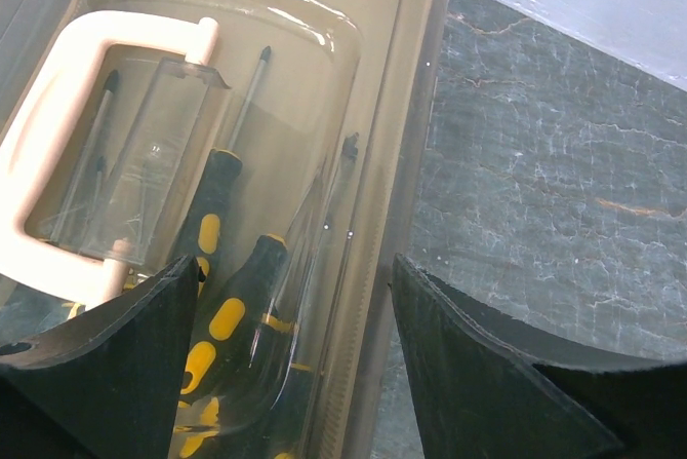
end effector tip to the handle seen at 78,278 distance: 7cm
